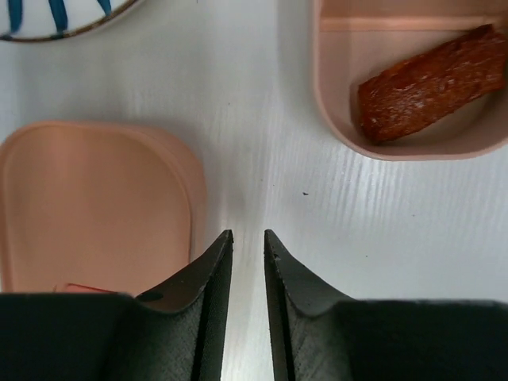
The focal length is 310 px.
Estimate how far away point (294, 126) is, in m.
0.181
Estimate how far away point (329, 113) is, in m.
0.172
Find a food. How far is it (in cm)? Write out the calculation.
Location: (425, 87)
Edges: (420, 55), (449, 114)
Span in the image = √((449 − 420)² + (114 − 55)²) = 66 px
Physical span ≈ 3.3 cm
Depth = focal length × physical span / span in the image = 310 × 3.3 / 66 = 15.5 cm
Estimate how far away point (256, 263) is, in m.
0.204
